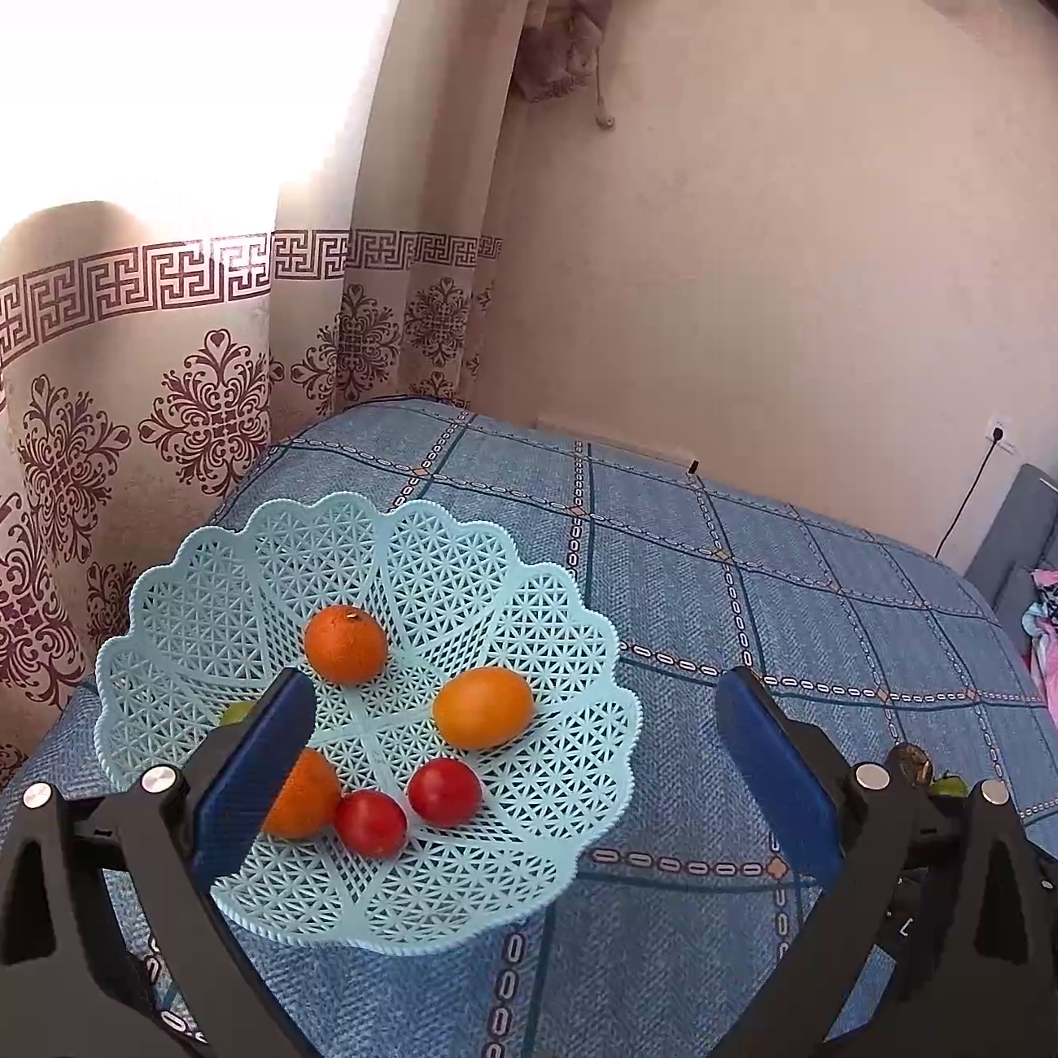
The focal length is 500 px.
I'm wondering whether the orange fruit at (483, 706) is less wide than 93mm. True or false?
True
How far into the scene is the pale blue lattice basket at (451, 592), counting from the camera, in mm?
About 266mm
Which is nearer to us in this shot, the orange fruit at (483, 706) or the tomato at (369, 820)?
The tomato
